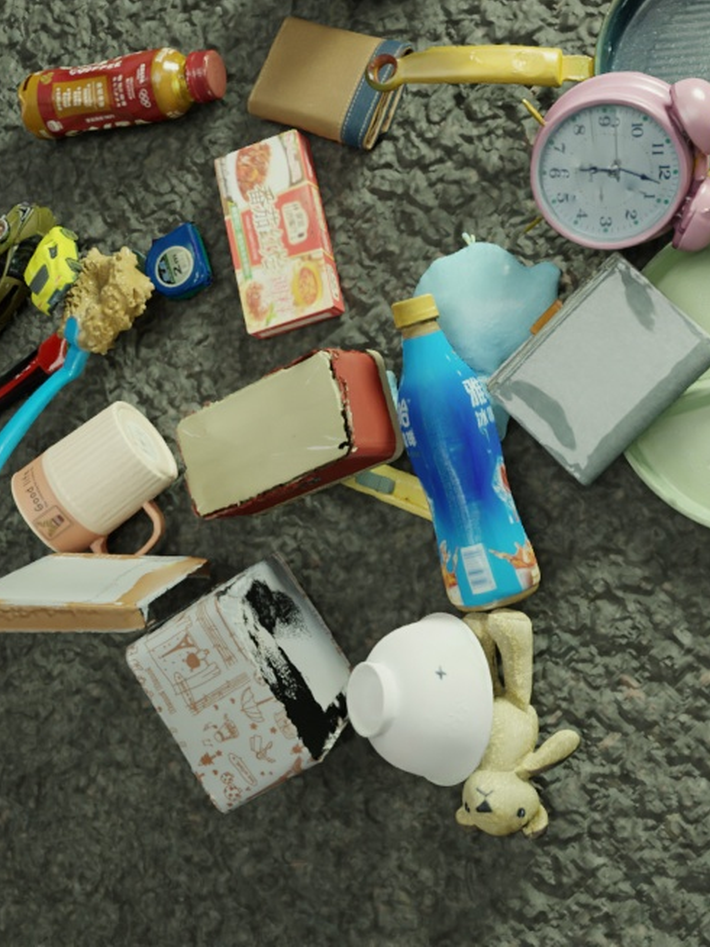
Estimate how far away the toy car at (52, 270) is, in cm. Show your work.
Endpoints: (72, 231), (33, 305)
Actual span ~ 6.8 cm
Span in pixels = sqrt((72 - 33)**2 + (305 - 231)**2) = 84 px
Focal length ~ 1330 px
Depth = focal length * actual span / span in pixels = 1330 * 6.8 / 84 = 107.7 cm
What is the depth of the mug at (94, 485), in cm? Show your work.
Endpoints: (28, 526), (158, 431)
Actual span ~ 12.8 cm
Span in pixels = sqrt((158 - 28)**2 + (526 - 431)**2) = 161 px
Depth = focal length * actual span / span in pixels = 1330 * 12.8 / 161 = 105.7 cm
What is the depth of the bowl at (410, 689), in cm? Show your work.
Endpoints: (433, 613), (434, 784)
Actual span ~ 11.7 cm
Span in pixels = sqrt((434 - 433)**2 + (784 - 613)**2) = 171 px
Depth = focal length * actual span / span in pixels = 1330 * 11.7 / 171 = 91.0 cm
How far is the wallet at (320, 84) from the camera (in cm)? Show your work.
Endpoints: (265, 61), (397, 103)
Actual span ~ 10.9 cm
Span in pixels = sqrt((397 - 265)**2 + (103 - 61)**2) = 139 px
Depth = focal length * actual span / span in pixels = 1330 * 10.9 / 139 = 104.3 cm
